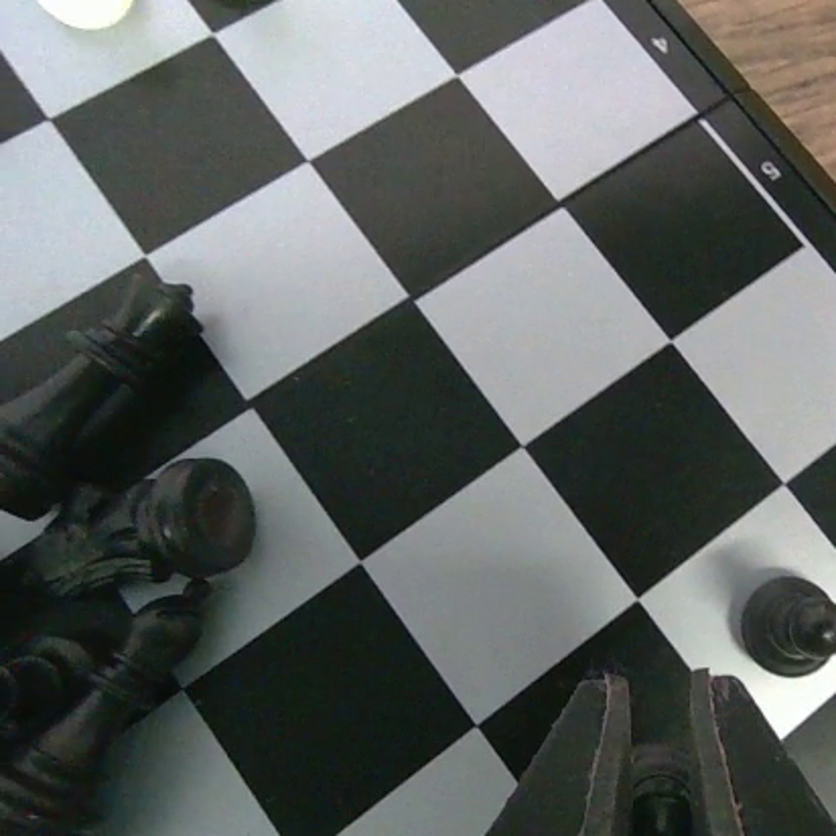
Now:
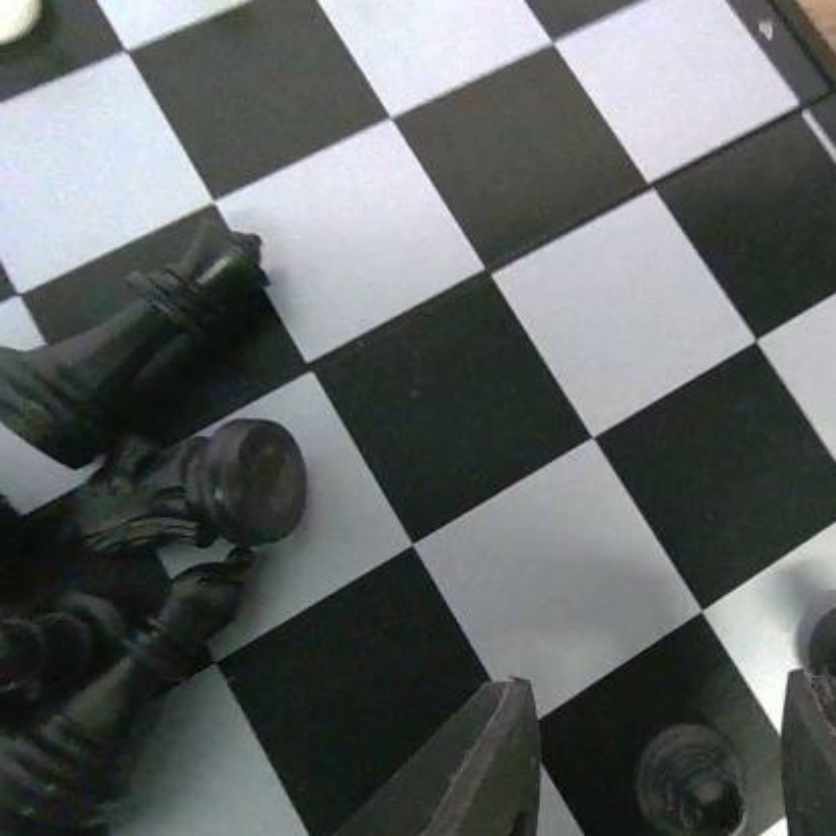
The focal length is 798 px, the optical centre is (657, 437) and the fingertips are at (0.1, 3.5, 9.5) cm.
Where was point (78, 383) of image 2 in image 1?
[27, 441]
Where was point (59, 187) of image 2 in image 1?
out of view
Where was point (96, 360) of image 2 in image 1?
[42, 417]
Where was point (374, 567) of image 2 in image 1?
[326, 586]
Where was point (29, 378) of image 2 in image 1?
out of view
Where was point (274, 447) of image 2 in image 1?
[218, 483]
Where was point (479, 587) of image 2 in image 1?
[427, 596]
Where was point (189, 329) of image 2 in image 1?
[129, 379]
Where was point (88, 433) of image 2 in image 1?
[41, 486]
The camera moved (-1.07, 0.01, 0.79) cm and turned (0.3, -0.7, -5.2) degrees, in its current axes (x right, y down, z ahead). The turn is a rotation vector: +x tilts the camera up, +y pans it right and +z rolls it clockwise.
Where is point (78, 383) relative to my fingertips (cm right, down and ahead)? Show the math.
Match in image 1: (27, 441)
Lens distortion: small
With the camera's turn undone = (27, 441) rotated by (-0.3, 0.7, 5.2) degrees = (45, 389)
Parallax in x = 45 - 78 = -33 px
Pixels from centre = 45 - 657 = -612 px
Depth = (focal length * move right - pixels from centre * move ahead) / parallax = (798 * (-1.07) - (-612) * 0.79) / (-33) = (-853.86 - (-483.48)) / (-33) = -370.38 / (-33) = 11.2 cm
Right of the camera ~ -8.3 cm
Down from the camera ~ -0.8 cm
Offset = (right, down, depth) - fingertips = (-8.3, -0.8, 11.2) - (0.1, 3.5, 9.5) = (-8.4, -4.3, 1.7) cm
Between the fingers? no
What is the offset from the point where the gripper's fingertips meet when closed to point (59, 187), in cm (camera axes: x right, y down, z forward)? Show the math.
Match in image 1: out of view, so can't triangulate
Depth ~ 12.5 cm
Right of the camera ~ -9.5 cm
Down from the camera ~ -4.0 cm
Offset = (right, down, depth) - fingertips = (-9.5, -4.0, 12.5) - (0.1, 3.5, 9.5) = (-9.6, -7.5, 3.0) cm
Between the fingers? no
